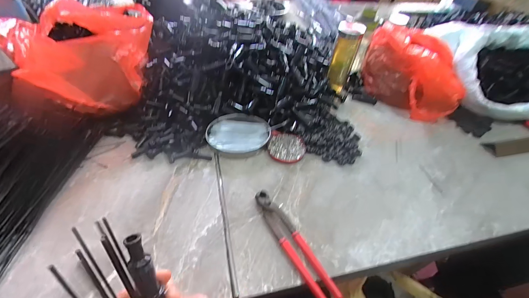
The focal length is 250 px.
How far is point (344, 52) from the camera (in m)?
0.626
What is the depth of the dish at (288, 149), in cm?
54.7
